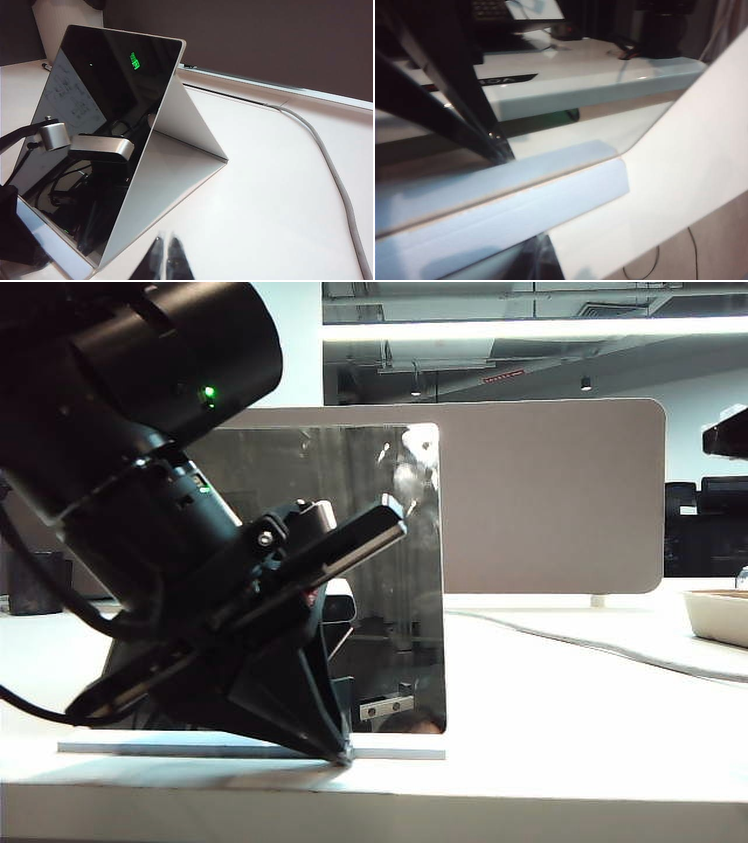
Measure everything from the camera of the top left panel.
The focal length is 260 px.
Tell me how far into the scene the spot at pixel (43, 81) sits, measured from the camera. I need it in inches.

~28.4 in

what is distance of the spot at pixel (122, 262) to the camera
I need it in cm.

~24.9 cm

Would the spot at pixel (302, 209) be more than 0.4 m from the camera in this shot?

No

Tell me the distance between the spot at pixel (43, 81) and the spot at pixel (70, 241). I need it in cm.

~58.8 cm

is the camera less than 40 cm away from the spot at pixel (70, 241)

Yes

